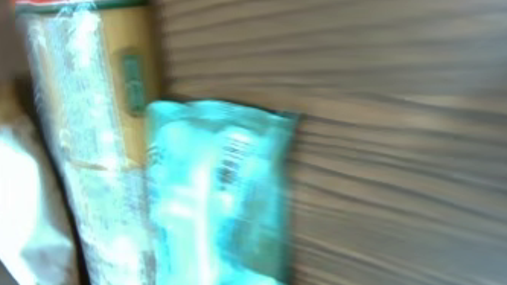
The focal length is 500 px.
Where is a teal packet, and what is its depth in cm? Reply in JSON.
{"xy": [220, 142], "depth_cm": 21.5}
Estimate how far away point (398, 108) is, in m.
0.183
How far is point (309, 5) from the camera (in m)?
0.192
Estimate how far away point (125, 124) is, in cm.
24.6
